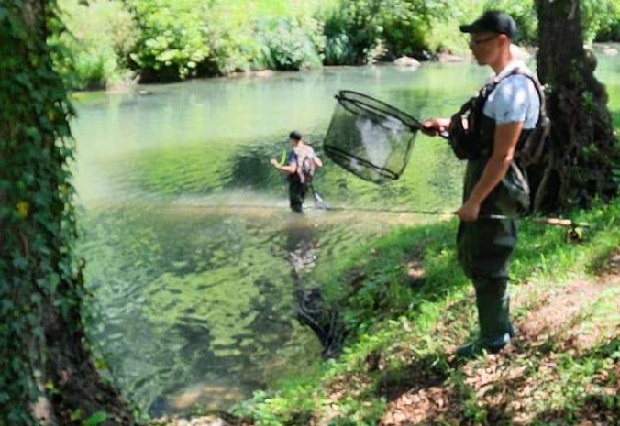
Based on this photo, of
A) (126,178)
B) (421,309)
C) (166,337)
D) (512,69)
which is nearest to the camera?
(512,69)

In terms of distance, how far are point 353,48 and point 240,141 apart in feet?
64.8

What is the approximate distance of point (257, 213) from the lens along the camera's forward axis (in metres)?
14.4

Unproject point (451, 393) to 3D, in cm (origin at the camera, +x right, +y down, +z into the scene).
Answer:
(84, 108, 498)

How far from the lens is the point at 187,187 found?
654 inches

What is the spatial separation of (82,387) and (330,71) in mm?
33304

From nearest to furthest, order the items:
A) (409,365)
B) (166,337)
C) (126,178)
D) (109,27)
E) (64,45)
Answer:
(64,45), (409,365), (166,337), (126,178), (109,27)

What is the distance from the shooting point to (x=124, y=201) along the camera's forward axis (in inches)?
614

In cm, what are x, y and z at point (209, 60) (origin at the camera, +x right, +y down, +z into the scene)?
(-412, -629, 3434)

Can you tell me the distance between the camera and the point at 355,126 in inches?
228

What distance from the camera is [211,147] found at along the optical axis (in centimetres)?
2081

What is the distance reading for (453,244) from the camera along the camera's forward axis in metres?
8.49

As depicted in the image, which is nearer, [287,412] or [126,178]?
[287,412]

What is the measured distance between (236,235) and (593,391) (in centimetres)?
897

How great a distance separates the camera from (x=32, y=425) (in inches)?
145

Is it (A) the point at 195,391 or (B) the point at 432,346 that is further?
(A) the point at 195,391

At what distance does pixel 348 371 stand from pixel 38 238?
3.08m

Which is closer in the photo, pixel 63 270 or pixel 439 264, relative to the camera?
pixel 63 270

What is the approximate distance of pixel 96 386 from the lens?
4.05m

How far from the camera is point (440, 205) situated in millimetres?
14295

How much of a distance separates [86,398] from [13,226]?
0.93m

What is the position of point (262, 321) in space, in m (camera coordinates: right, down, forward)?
(-0.53, 1.21, 9.38)

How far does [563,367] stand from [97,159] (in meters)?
16.1
